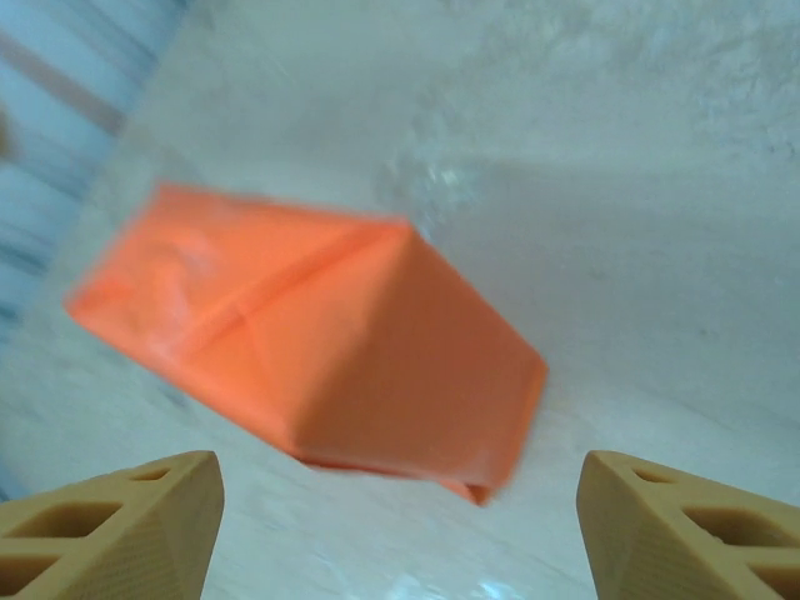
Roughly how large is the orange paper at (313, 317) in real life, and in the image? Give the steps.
Actual size ≈ 20.4 cm
Edge pixels: (143, 212), (521, 446)
Apparent size = sqrt((521 - 143)^2 + (446 - 212)^2) = 445 px
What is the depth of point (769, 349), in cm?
21.1
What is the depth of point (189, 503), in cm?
8.2
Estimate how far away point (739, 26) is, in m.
0.27
